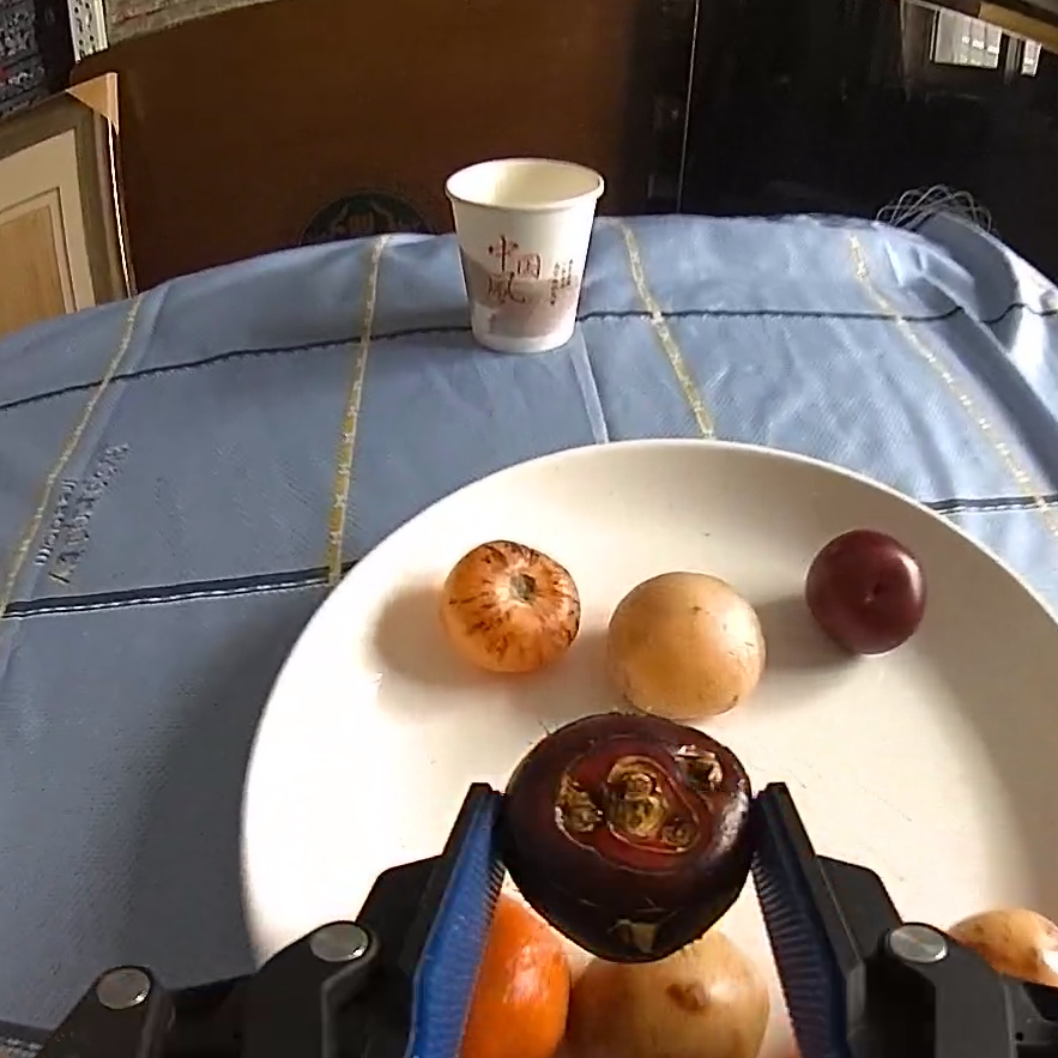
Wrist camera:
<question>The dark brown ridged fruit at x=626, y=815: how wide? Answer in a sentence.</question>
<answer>The real width of the dark brown ridged fruit at x=626, y=815 is roughly 3.9 cm.</answer>
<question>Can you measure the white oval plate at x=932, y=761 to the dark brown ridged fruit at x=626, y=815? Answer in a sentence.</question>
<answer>The estimated distance from the dark brown ridged fruit at x=626, y=815 to the white oval plate at x=932, y=761 is 14.8 cm.</answer>
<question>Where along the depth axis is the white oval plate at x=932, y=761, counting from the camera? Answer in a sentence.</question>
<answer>The white oval plate at x=932, y=761 has a depth from the camera of 22.0 cm.</answer>
